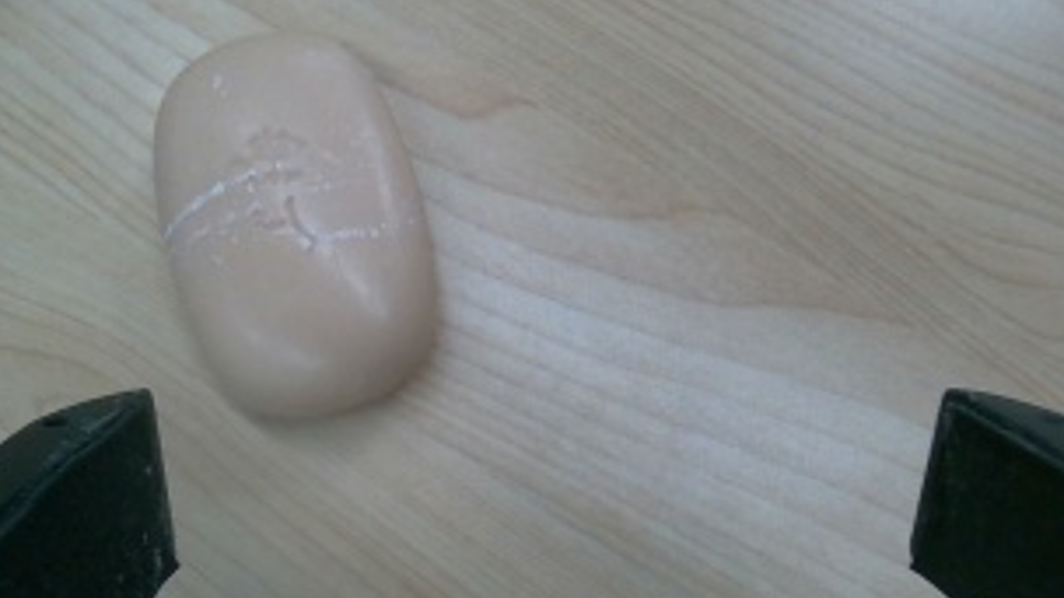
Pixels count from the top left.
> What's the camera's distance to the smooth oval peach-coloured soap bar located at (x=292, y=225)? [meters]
0.160 meters from the camera.
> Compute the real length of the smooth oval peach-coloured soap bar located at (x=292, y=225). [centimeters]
About 8.8 centimeters, I think.
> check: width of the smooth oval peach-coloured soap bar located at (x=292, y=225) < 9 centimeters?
yes
